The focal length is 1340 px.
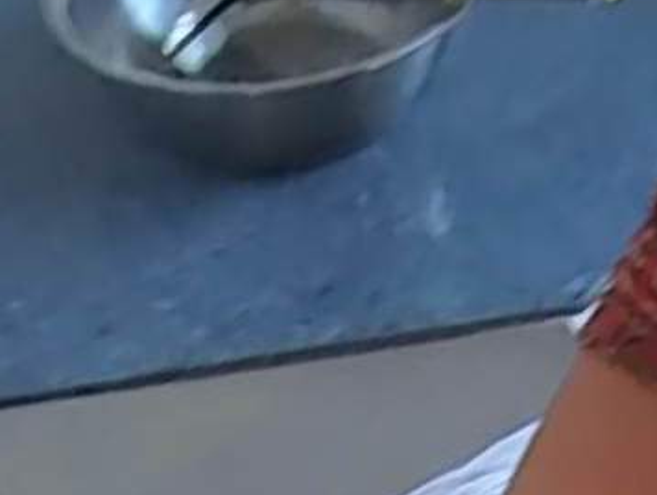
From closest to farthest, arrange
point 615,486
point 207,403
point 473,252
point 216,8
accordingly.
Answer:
1. point 615,486
2. point 207,403
3. point 473,252
4. point 216,8

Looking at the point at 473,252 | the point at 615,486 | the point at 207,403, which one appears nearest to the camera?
the point at 615,486

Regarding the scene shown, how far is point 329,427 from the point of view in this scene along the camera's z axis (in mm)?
748

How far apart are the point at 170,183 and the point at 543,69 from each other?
0.890 ft

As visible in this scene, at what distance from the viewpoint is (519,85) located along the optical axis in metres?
0.932

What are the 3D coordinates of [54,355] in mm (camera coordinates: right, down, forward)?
(-159, 62, 777)

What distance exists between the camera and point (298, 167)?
90.0 cm

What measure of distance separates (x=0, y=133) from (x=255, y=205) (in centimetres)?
21.9

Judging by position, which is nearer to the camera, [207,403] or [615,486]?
[615,486]

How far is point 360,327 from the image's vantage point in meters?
0.786

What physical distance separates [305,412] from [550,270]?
0.566 feet

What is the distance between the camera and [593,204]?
84.2 cm

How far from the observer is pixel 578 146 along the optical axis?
0.886 metres

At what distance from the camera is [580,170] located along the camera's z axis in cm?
86.6

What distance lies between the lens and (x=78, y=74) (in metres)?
1.006

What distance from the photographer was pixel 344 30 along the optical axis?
96.1 centimetres

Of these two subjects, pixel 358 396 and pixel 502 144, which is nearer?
pixel 358 396

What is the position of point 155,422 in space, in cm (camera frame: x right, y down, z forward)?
(-9.6, 9.7, 74.7)

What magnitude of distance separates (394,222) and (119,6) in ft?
0.994

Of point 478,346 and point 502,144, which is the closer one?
point 478,346

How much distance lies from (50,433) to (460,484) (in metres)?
0.229

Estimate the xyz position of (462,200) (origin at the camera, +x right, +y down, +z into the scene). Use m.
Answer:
(0.086, -0.030, 0.868)

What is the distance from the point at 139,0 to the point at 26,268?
276 millimetres
